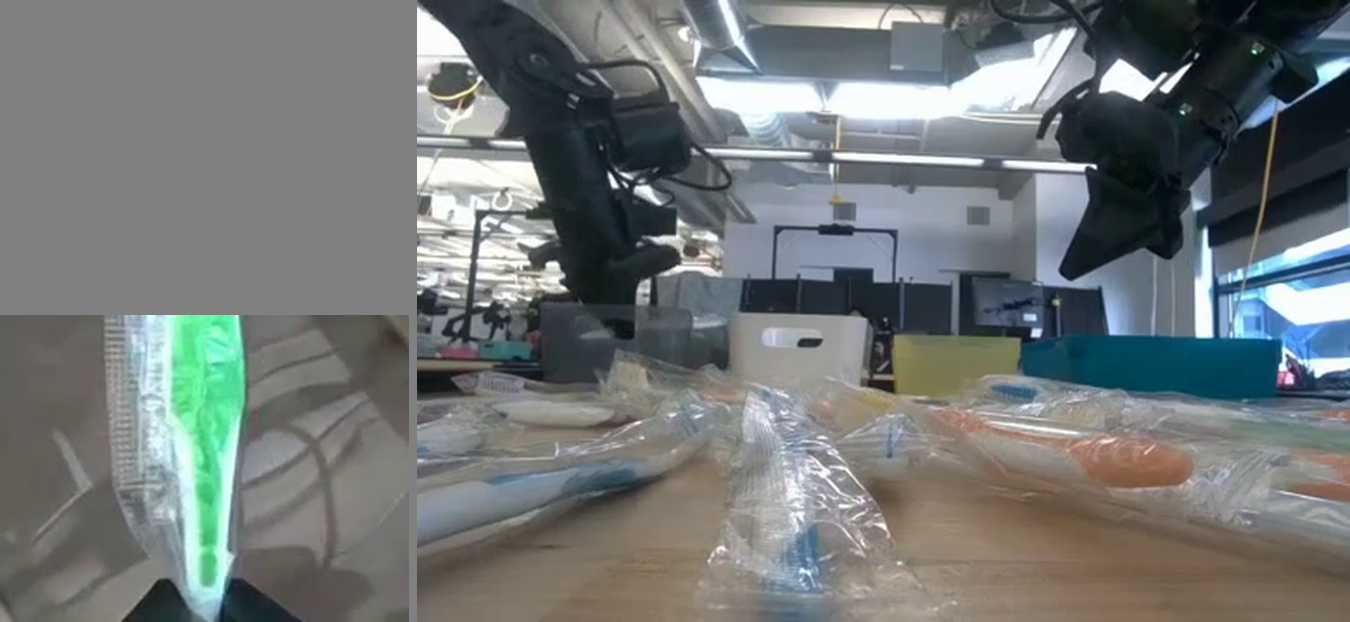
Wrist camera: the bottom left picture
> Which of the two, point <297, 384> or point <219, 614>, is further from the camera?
It's point <297, 384>.
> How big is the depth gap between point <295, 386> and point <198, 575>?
Approximately 7.0 cm.
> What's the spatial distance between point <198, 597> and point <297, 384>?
My estimate is 8.6 cm.
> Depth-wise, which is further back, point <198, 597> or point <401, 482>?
Point <401, 482> lies farther out.
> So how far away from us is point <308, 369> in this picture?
It's 17.3 cm away.
